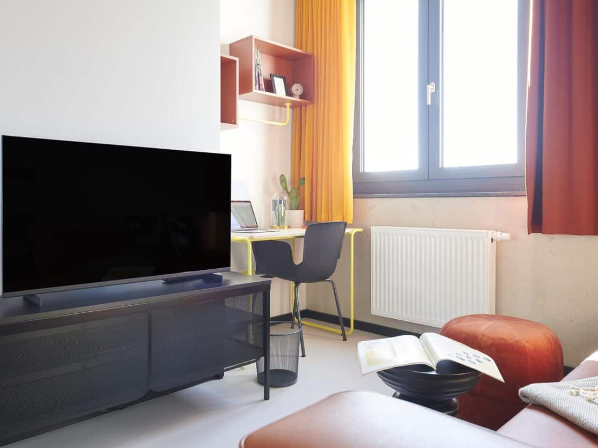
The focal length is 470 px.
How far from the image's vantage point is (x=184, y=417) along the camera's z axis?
1.98 metres

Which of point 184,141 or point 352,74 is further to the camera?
point 352,74

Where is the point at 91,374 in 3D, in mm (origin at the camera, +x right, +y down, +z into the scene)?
(-738, 535, 1650)

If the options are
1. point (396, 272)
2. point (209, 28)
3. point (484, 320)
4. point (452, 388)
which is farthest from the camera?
point (396, 272)

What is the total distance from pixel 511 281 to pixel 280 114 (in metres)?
1.99

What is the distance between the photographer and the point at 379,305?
10.4ft

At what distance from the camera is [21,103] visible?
1.82 metres

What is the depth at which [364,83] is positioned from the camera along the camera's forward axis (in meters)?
3.44

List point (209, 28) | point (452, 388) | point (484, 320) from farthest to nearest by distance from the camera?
point (209, 28) → point (484, 320) → point (452, 388)

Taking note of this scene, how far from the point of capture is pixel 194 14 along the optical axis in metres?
2.39

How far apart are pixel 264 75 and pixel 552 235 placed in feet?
6.97

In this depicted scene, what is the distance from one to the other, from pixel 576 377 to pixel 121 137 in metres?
1.96

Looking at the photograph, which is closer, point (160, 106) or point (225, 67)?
point (160, 106)

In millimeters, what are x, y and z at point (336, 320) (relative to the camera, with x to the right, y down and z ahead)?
(281, 727, 3560)

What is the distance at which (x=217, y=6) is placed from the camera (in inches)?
97.9

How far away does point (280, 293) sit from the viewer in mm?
3534

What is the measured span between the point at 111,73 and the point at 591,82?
2.24 meters

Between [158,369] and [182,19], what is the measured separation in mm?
1681

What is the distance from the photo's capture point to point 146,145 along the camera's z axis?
87.3 inches

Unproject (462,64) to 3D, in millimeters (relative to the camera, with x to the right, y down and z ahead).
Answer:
(1001, -976, 2918)

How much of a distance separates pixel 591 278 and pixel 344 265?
1586 millimetres

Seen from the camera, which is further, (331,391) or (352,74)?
(352,74)

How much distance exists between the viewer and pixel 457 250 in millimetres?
2742
